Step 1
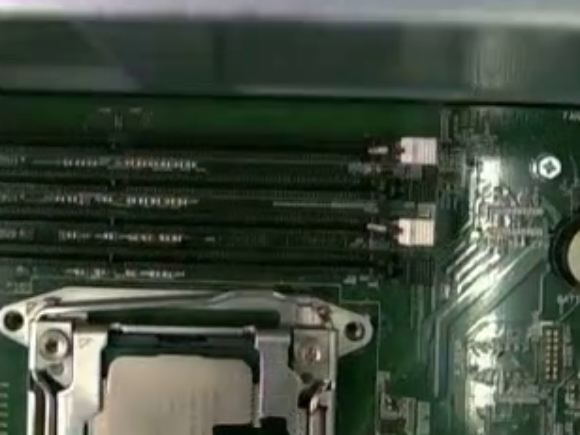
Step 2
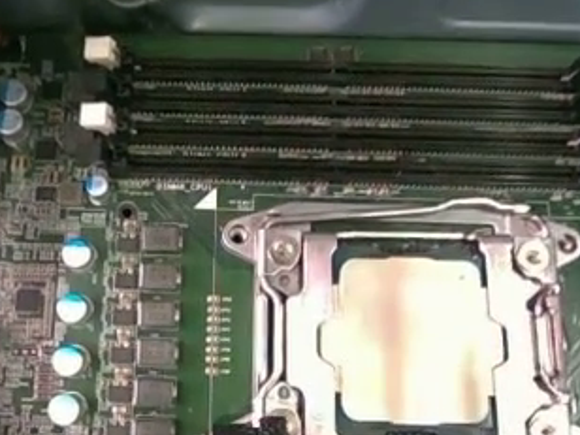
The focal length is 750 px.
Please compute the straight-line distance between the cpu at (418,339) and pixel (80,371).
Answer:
Around 9.0 centimeters.
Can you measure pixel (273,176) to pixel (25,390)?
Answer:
Around 9.1 centimeters.
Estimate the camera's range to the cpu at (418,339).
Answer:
Around 20.5 centimeters.
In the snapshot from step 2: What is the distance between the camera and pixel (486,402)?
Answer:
Around 20.5 centimeters.
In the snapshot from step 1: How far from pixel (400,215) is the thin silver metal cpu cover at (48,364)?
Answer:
Around 10.2 centimeters.
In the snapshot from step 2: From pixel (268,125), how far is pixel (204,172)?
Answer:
Around 2.4 centimeters.
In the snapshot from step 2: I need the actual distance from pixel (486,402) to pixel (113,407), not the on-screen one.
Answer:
Around 9.8 centimeters.
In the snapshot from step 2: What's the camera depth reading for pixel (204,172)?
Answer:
Around 21.6 centimeters.
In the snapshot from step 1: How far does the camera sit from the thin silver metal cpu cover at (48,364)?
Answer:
Around 19.8 centimeters.
